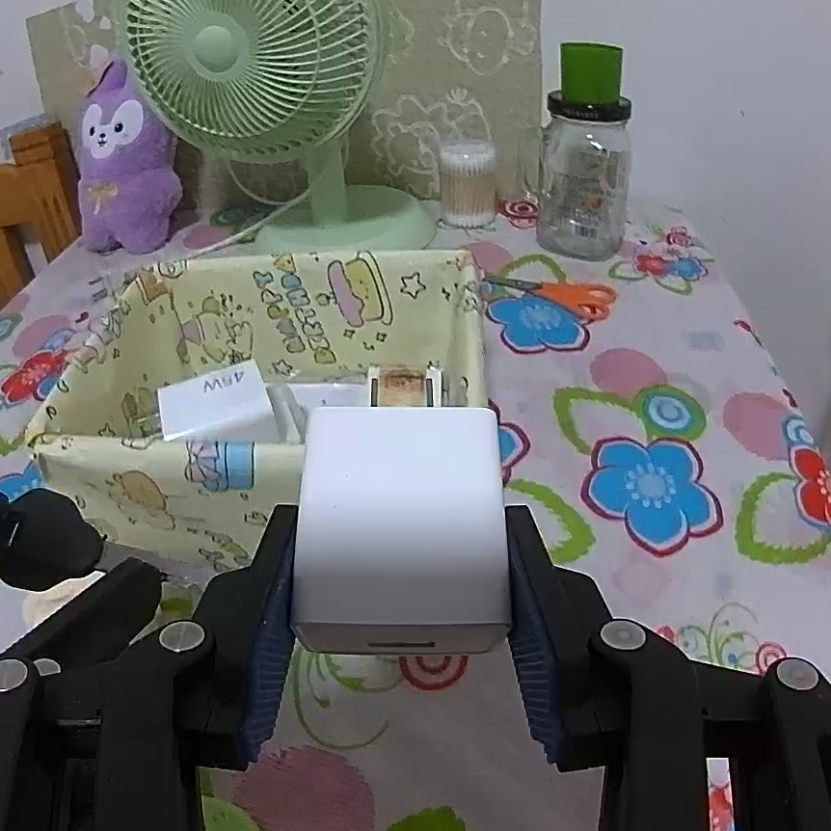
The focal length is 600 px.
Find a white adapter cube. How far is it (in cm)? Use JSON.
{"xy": [402, 523], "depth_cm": 10.4}
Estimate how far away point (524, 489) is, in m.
0.311
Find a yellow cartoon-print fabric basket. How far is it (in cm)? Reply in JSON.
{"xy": [310, 315], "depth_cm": 34.4}
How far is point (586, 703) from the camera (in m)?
0.068
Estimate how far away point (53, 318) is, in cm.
49.6
